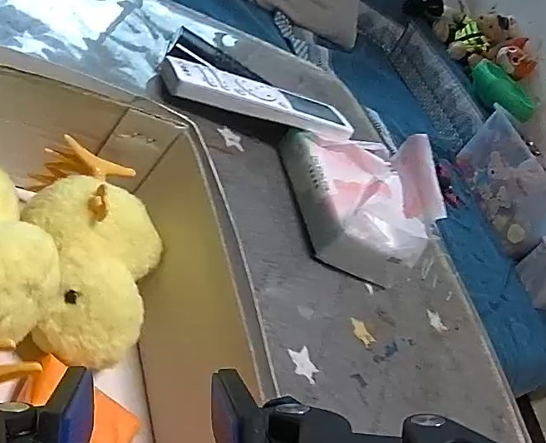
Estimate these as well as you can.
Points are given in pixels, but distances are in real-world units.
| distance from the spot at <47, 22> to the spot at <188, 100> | 12 centimeters. |
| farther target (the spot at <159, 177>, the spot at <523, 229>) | The spot at <523, 229>. |
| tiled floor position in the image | Tiled floor not found. |
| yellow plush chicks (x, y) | <18, 264> |
